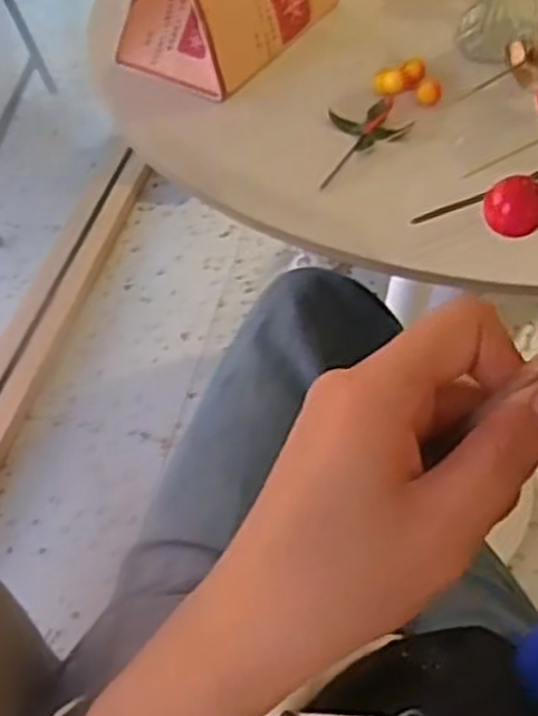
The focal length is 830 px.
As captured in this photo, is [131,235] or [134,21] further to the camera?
[131,235]

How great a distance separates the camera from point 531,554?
121.6 cm

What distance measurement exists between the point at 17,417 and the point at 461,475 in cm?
115.6

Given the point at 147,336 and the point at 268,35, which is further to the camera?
the point at 147,336

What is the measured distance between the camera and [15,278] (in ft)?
4.96

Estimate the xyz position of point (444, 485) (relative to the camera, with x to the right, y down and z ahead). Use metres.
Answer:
(0.045, 0.033, 0.223)

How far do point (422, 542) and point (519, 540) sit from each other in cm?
106.1

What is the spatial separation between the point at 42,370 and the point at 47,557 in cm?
32.2

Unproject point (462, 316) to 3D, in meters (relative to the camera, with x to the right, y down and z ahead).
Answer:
(0.051, -0.011, 0.228)

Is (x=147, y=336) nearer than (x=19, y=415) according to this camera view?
No

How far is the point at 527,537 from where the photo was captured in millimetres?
1222

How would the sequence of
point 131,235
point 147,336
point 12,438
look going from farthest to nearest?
point 131,235
point 147,336
point 12,438

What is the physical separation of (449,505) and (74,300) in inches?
50.63

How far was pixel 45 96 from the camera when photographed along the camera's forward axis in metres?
1.82

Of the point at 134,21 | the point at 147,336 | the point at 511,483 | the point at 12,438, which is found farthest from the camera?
the point at 147,336

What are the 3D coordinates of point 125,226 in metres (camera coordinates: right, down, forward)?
(-0.286, -0.261, 1.621)

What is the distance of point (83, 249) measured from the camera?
4.998 feet

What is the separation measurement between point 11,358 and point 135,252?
0.36m

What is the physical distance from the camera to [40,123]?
1.78 metres

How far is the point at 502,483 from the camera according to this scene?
8.68 inches

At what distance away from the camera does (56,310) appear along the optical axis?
1.42m

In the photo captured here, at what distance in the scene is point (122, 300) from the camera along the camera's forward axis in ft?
4.88

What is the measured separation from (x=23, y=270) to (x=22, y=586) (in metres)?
0.62
